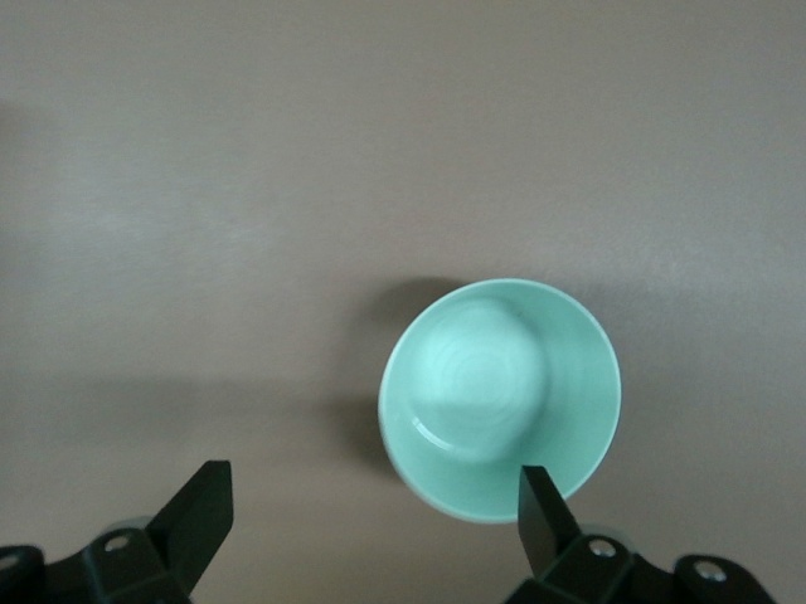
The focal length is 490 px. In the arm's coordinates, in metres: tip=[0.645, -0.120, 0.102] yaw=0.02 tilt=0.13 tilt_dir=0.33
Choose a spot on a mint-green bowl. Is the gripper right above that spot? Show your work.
Mint-green bowl: pixel (501, 383)
Going straight down, the gripper lands at: (365, 409)
Gap right in the picture ≈ 0.077 m
Gap up in the picture ≈ 0.012 m
Picture right, in the arm's axes = (cos(yaw), sin(yaw)) = (cos(0.02), sin(0.02)) = (1.000, 0.020)
Picture up, in the arm's axes = (-sin(yaw), cos(yaw)) = (-0.020, 1.000)
Move = gap right · picture right + gap up · picture up = 0.077 · (1.000, 0.020) + 0.012 · (-0.020, 1.000) = (0.077, 0.014) m
New position = tip + move = (0.645, -0.120) + (0.077, 0.014) = (0.722, -0.106) m
Distance to move = √(0.077² + 0.014²) = 0.078 m
Lined up (within 0.02 m)? 0.078 ≥ 0.02, so no
